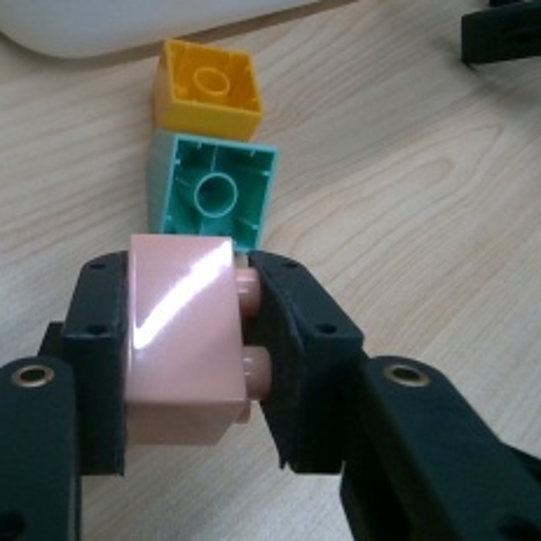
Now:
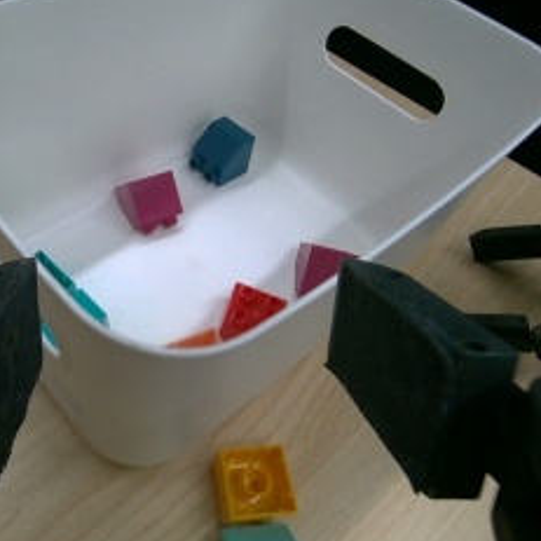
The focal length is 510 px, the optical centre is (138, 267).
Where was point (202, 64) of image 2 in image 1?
out of view
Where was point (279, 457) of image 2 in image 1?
[245, 65]
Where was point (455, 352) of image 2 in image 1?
on the gripper
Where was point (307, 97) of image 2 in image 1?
out of view
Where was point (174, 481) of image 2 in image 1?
[98, 97]
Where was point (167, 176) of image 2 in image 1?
out of view
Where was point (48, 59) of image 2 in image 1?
out of view
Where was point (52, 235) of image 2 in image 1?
out of view
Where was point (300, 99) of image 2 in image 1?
out of view
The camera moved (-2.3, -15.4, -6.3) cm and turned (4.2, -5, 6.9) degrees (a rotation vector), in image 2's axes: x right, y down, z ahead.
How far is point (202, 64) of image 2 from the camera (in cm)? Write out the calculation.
Same point in image 1: out of view, so can't triangulate
Estimated depth ≈ 32.6 cm
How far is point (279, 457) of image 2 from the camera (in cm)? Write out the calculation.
Same point in image 1: (245, 65)
Lens distortion: small
With the camera's turn undone = (245, 65) rotated by (-4.2, 5, -6.9) degrees = (266, 90)
Disparity in y = 90 - 457 = -367 px
Pixels from centre = 90 - 267 = -177 px
Depth = (focal length · move down - pixels from centre · move ahead) / disparity = (510 · (-15.4) - (-177) · (-6.3)) / (-367) = (-7854 - 1115.1) / (-367) = -8969.1 / (-367) = 24.4 cm
